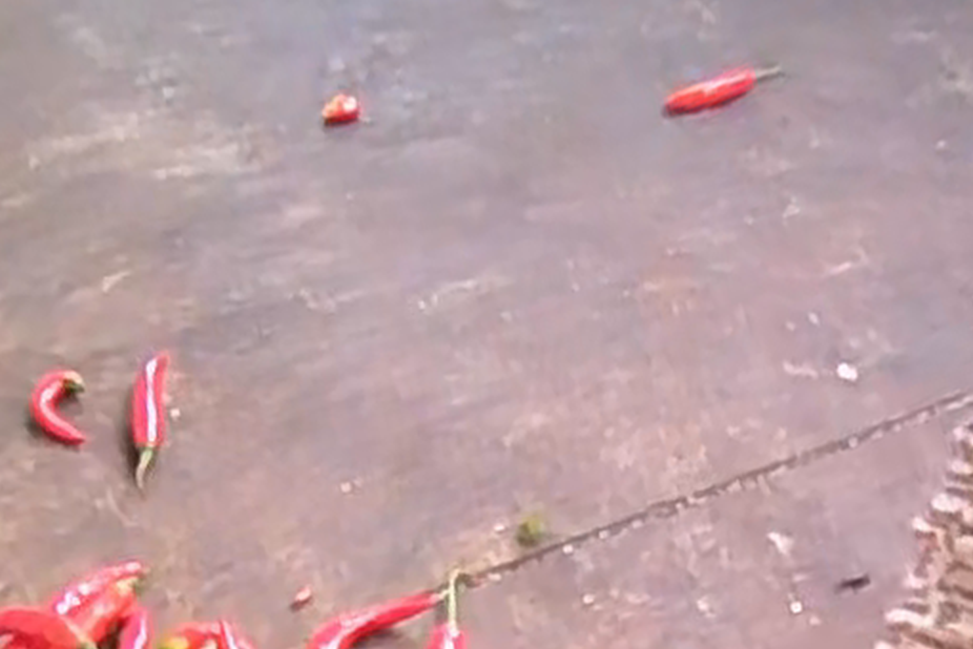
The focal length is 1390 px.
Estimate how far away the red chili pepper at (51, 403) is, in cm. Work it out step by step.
Opposite edges: (60, 368), (60, 444)
True size: about 4.2 cm
Size in the image = 444 - 368 = 76 px
Depth = focal length * true size / size in the image = 1390 * 4.2 / 76 = 76.8 cm
